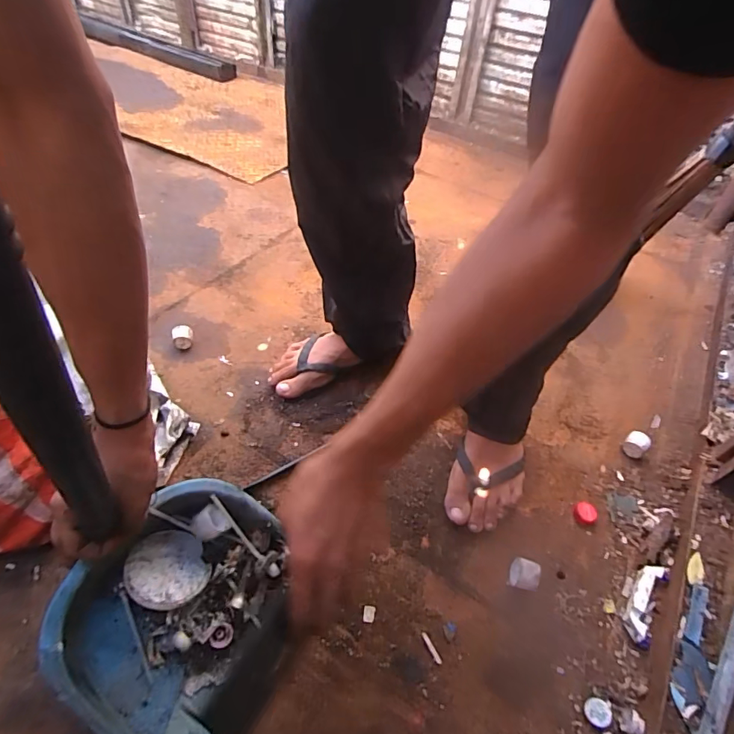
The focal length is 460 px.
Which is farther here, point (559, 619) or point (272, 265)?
point (272, 265)

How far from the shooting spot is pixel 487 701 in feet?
1.542

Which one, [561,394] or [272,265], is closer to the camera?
[561,394]

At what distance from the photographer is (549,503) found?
64.0 centimetres

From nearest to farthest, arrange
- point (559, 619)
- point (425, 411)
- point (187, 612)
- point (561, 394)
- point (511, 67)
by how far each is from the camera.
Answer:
point (425, 411), point (187, 612), point (559, 619), point (561, 394), point (511, 67)

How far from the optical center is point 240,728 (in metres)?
0.429

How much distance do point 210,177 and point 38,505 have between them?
1.029 metres

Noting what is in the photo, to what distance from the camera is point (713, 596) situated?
1.706 ft

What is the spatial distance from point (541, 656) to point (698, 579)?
206 mm

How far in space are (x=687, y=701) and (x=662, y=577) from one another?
0.460 ft

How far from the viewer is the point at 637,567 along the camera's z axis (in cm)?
57.8

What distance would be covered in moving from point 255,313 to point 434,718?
69.1 cm

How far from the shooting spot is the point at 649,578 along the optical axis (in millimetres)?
549

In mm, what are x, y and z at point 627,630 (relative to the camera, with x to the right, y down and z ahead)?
(298, 301, 523)

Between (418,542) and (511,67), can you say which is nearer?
(418,542)

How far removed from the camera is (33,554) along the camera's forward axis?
51.9 centimetres

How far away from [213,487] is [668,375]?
80.0 cm

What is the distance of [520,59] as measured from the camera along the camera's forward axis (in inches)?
50.55

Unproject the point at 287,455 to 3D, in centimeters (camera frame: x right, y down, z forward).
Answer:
(-11.4, 12.8, 66.0)

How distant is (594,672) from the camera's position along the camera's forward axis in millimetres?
495

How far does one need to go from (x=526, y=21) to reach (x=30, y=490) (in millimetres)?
1496

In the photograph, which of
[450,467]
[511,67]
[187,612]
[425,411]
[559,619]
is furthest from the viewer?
[511,67]

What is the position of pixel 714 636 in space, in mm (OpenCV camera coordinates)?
(369, 286, 487)
